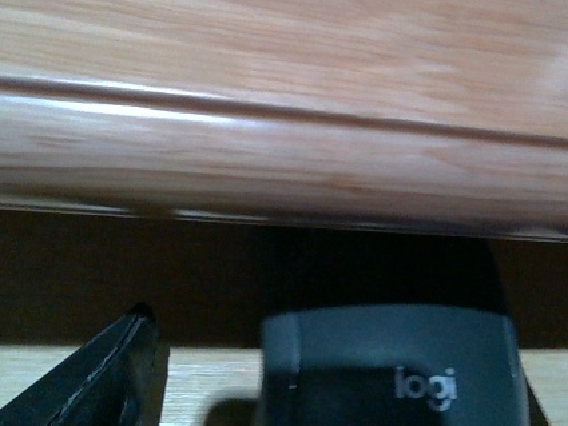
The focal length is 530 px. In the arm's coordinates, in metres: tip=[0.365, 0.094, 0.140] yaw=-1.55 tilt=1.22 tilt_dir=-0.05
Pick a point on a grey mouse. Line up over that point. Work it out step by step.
Grey mouse: pixel (390, 414)
Spot straight below the gripper: (365, 324)
Gap right in the picture ≈ 0.004 m
Gap up in the picture ≈ -0.016 m
Picture right, in the arm's axes = (cos(yaw), sin(yaw)) = (cos(-1.55), sin(-1.55)) = (0.021, -1.000)
Picture up, in the arm's axes = (-sin(yaw), cos(yaw)) = (1.000, 0.021)
Move = gap right × picture right + gap up × picture up = 0.004 × (0.021, -1.000) + (-0.016) × (1.000, 0.021) = (-0.016, -0.004) m
New position = tip + move = (0.365, 0.094) + (-0.016, -0.004) = (0.349, 0.090) m
Distance to move = √((-0.016)² + (-0.004)²) = 0.016 m
Lined up already (within 0.02 m)? 0.016 < 0.02, so yes
